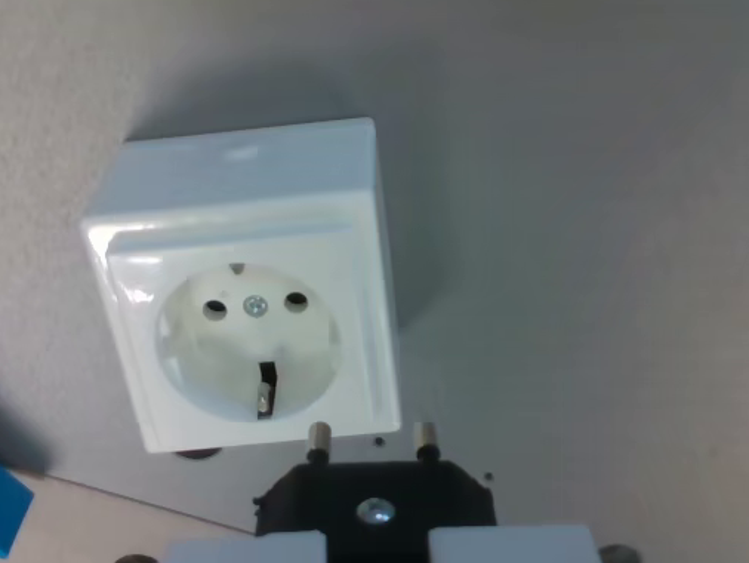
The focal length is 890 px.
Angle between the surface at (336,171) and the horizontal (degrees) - 87°
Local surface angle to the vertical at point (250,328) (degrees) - 87°
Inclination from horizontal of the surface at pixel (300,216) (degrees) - 40°
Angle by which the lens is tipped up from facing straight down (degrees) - 27°
